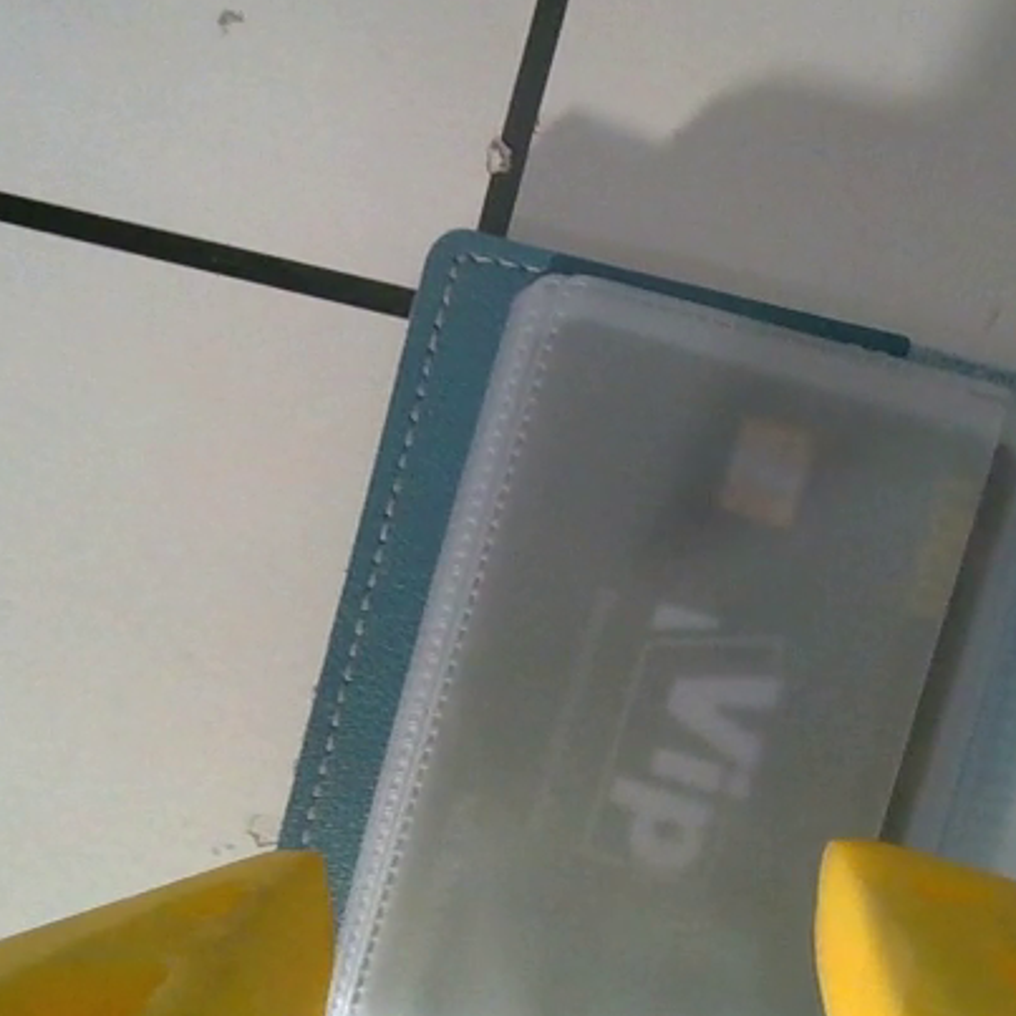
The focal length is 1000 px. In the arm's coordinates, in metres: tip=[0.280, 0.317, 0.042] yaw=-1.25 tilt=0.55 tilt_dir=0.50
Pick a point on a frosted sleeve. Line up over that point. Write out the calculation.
Frosted sleeve: at (477, 780)
Spot straight below the gripper: (590, 845)
Error right in the image ≈ -0.013 m
Error up in the image ≈ 0.008 m
Image right, in the arm's axes = (cos(yaw), sin(yaw)) = (cos(-1.25), sin(-1.25)) = (0.315, -0.949)
Image up, in the arm's axes = (-sin(yaw), cos(yaw)) = (0.949, 0.315)
Move = error right × image right + error up × image up = -0.013 × (0.315, -0.949) + 0.008 × (0.949, 0.315) = (0.003, 0.015) m
Target = tip + move = (0.280, 0.317) + (0.003, 0.015) = (0.283, 0.332) m
Distance to move = √(0.003² + 0.015²) = 0.015 m
Lined up before the move (within 0.02 m)? 0.015 < 0.02, so yes
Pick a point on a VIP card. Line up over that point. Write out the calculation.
VIP card: at (724, 702)
Spot straight below the gripper: (590, 845)
Error right in the image ≈ 0.016 m
Error up in the image ≈ 0.017 m
Image right, in the arm's axes = (cos(yaw), sin(yaw)) = (cos(-1.25), sin(-1.25)) = (0.315, -0.949)
Image up, in the arm's axes = (-sin(yaw), cos(yaw)) = (0.949, 0.315)
Move = error right × image right + error up × image up = 0.016 × (0.315, -0.949) + 0.017 × (0.949, 0.315) = (0.021, -0.010) m
Target = tip + move = (0.280, 0.317) + (0.021, -0.010) = (0.301, 0.307) m
Distance to move = √(0.021² + (-0.010)²) = 0.023 m
Lined up before the move (within 0.02 m)? 0.023 ≥ 0.02, so no
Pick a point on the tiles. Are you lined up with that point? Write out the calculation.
Tiles: at (69, 477)
Spot straight below the gripper: (590, 845)
Error right in the image ≈ -0.069 m
Error up in the image ≈ 0.046 m
Image right, in the arm's axes = (cos(yaw), sin(yaw)) = (cos(-1.25), sin(-1.25)) = (0.315, -0.949)
Image up, in the arm's axes = (-sin(yaw), cos(yaw)) = (0.949, 0.315)
Move = error right × image right + error up × image up = -0.069 × (0.315, -0.949) + 0.046 × (0.949, 0.315) = (0.022, 0.080) m
Target = tip + move = (0.280, 0.317) + (0.022, 0.080) = (0.302, 0.397) m
Distance to move = √(0.022² + 0.080²) = 0.083 m
Lined up (within 0.02 m)? 0.083 ≥ 0.02, so no
